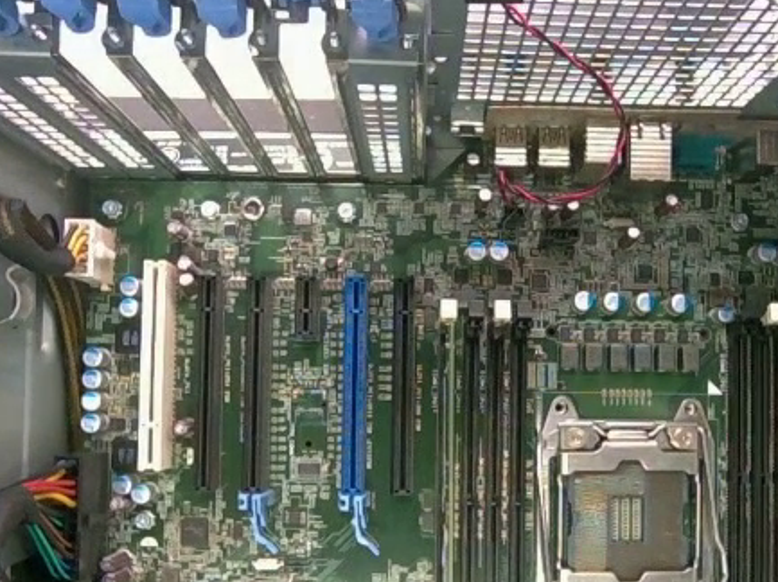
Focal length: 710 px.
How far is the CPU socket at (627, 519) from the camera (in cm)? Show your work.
Real size ≈ 7.8 cm
Edge pixels: (538, 519), (716, 519)
Size in pixels = 716 - 538 = 178 px
Depth = focal length · real size / size in pixels = 710 · 7.8 / 178 = 31.1 cm
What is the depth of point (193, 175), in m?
0.30
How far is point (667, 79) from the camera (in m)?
0.25
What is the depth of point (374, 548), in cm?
29.1
